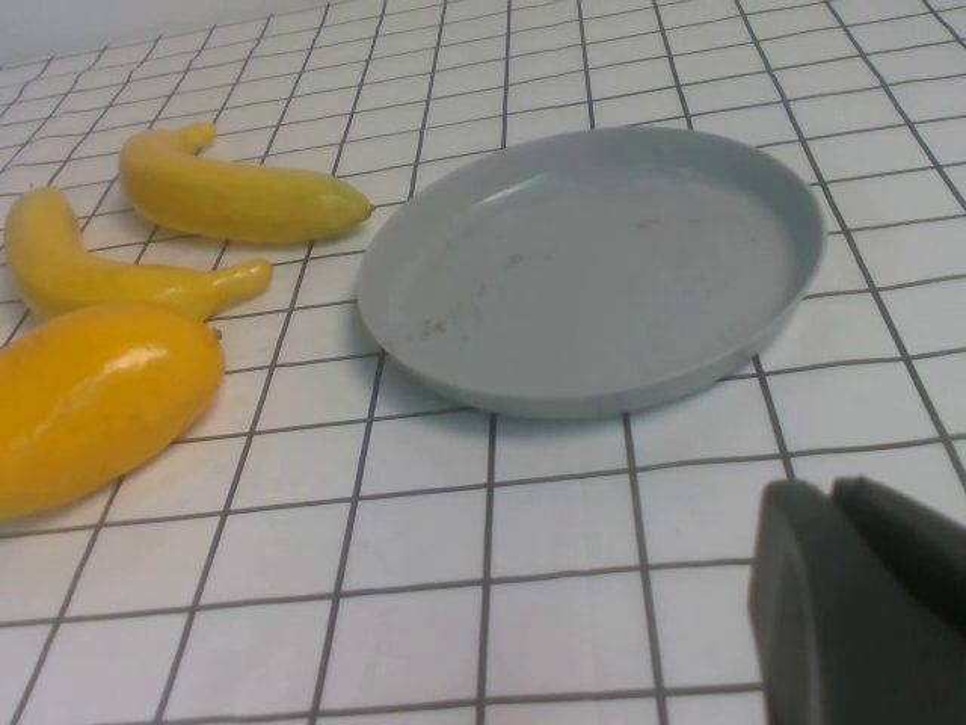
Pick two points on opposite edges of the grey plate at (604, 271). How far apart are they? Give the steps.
Actual size ~ 18.4 cm
Edges: (360, 317), (825, 230)
Size in the image = sqrt((825 - 360)**2 + (317 - 230)**2) = 473 px
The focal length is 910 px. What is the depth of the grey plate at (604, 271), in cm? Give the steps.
Depth = focal length * actual size / size in the image = 910 * 18.4 / 473 = 35.4 cm
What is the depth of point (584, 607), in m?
0.271
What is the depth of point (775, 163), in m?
0.392
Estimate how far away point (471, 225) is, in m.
0.436
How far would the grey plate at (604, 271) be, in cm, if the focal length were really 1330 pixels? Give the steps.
Depth = focal length * actual size / size in the image = 1330 * 18.4 / 473 = 51.7 cm
